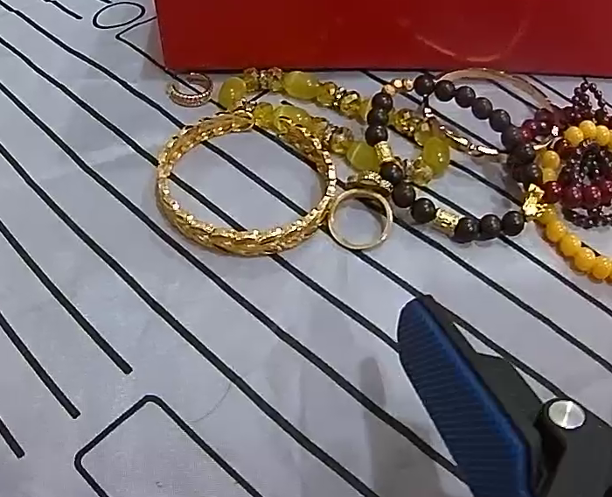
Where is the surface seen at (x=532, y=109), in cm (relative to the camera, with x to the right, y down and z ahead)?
(10.0, -5.3, 21.1)

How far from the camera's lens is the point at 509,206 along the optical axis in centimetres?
18.1

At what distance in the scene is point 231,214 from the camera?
0.559 feet

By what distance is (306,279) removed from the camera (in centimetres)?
15.9

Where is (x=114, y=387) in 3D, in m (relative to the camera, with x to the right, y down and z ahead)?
(-0.048, 0.038, 0.133)

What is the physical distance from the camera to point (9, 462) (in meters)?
0.116

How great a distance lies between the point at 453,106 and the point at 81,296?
156mm

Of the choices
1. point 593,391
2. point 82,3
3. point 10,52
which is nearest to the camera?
point 593,391

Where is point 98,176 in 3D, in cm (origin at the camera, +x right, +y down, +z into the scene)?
(-7.1, -2.4, 17.4)

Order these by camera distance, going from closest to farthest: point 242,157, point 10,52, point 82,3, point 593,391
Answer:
point 593,391 < point 242,157 < point 10,52 < point 82,3

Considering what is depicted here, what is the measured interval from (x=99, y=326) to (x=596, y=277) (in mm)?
158

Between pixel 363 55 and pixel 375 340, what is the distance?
0.116m

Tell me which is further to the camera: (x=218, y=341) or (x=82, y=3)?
(x=82, y=3)

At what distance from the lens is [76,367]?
13.5cm

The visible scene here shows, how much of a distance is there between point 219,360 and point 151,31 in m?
0.159

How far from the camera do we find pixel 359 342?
0.485 feet

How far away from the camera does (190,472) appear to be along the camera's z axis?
123mm

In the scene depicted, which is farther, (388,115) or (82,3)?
(82,3)

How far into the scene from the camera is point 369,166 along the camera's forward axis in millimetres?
182

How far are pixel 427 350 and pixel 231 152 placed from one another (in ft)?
0.351

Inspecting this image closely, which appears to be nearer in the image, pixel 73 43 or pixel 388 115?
pixel 388 115

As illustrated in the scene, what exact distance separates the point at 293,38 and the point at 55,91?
0.100 metres

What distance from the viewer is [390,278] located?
0.529ft
